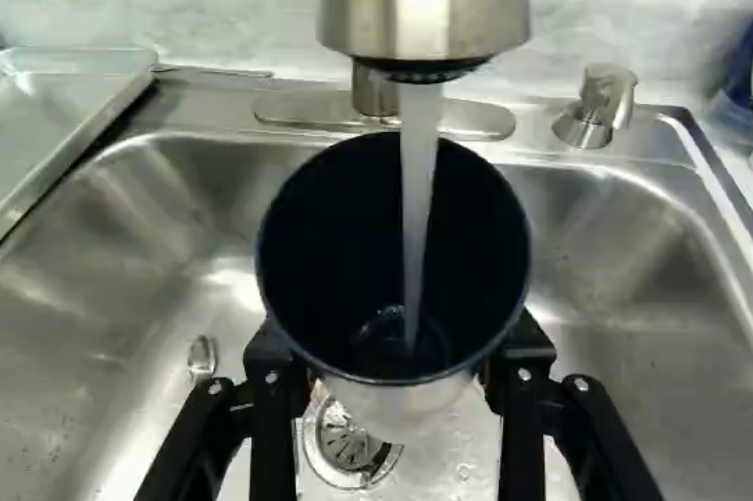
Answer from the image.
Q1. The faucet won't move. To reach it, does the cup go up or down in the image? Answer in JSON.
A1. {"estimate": "up"}

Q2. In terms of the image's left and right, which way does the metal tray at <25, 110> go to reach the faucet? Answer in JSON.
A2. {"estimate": "right"}

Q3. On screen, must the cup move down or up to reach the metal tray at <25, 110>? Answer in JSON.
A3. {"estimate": "up"}

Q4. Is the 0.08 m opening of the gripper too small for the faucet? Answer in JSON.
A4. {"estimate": false}

